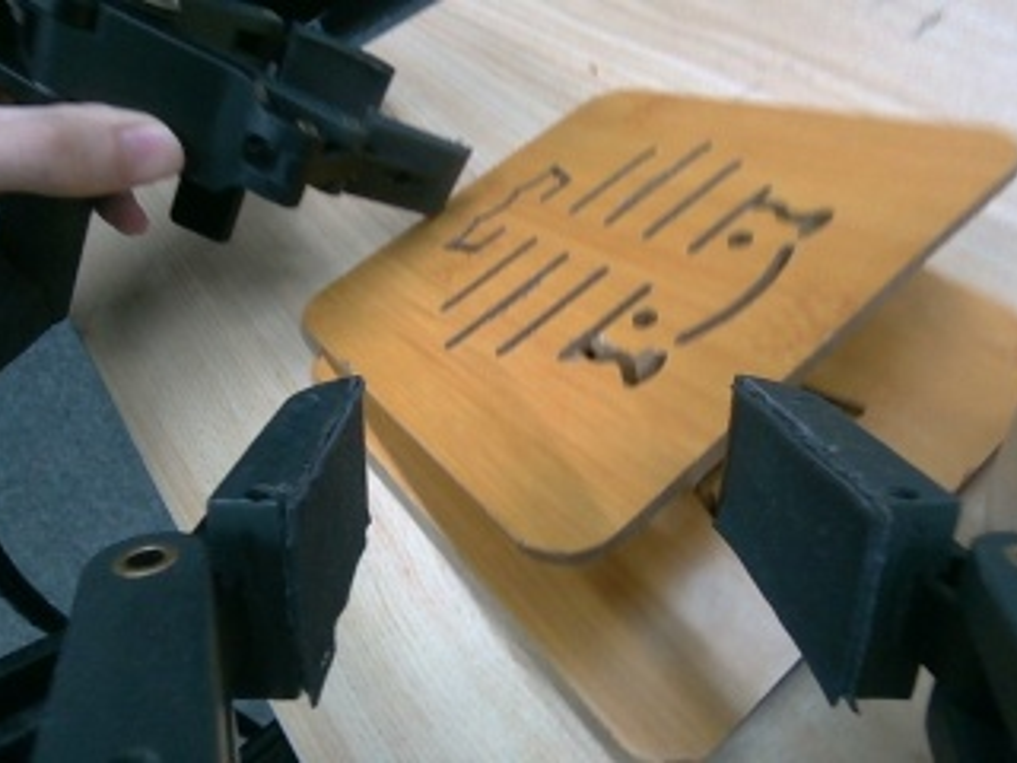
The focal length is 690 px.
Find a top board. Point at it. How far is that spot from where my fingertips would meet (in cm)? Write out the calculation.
Where the fingertips would meet: at (541, 422), depth: about 11.2 cm
Top board: at (659, 303), depth: about 15.5 cm
Ahead = object depth - fingertip depth = 15.5 - 11.2 = 4.3 cm
Right of the fingertips: about 3.0 cm
Down from the fingertips: about -2.4 cm
Total distance = sqrt(ahead^2 + right^2 + down^2) = sqrt(4.3^2 + 3.0^2 + (-2.4)^2) = 5.8 cm
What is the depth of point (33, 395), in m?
1.084
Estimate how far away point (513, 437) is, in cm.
14.5
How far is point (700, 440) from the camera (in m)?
0.126
